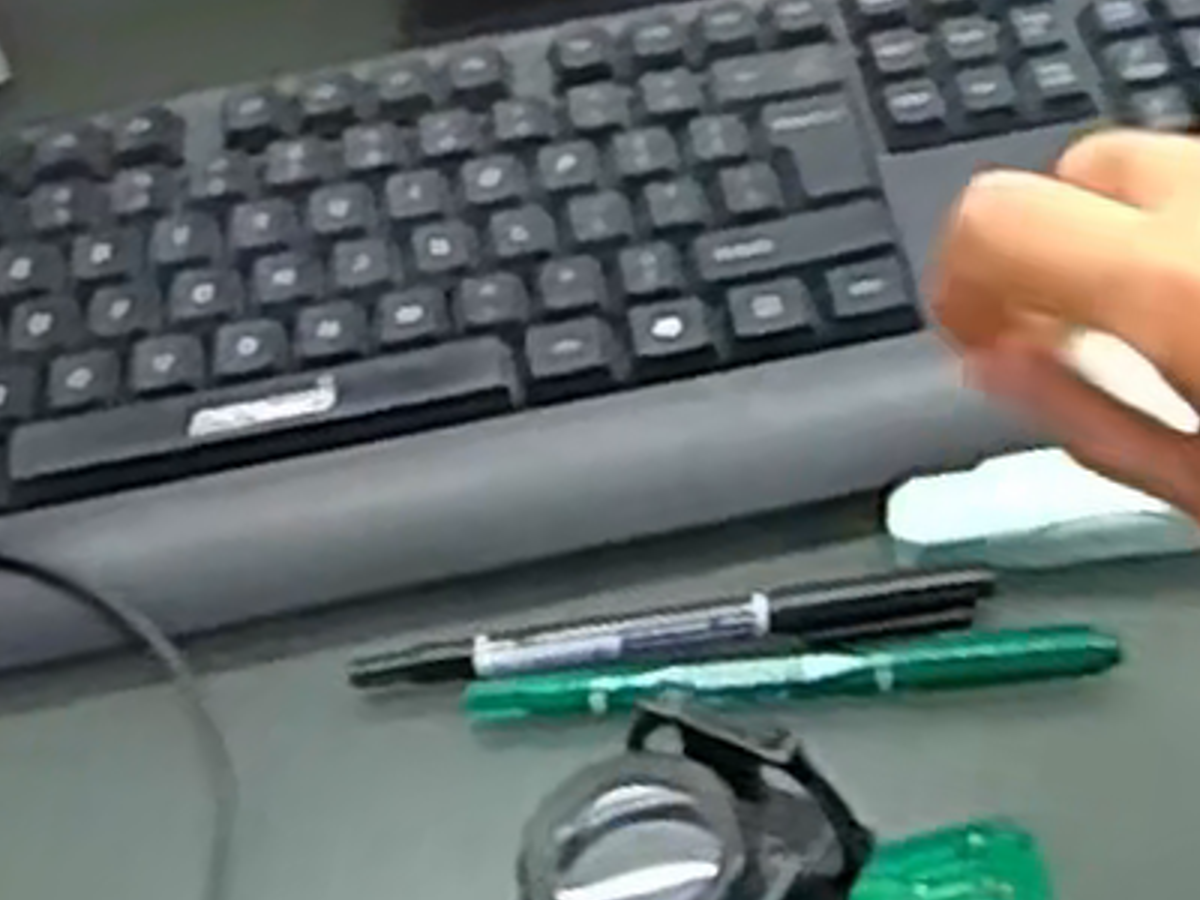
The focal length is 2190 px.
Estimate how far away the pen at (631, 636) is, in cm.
47.9
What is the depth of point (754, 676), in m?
0.465
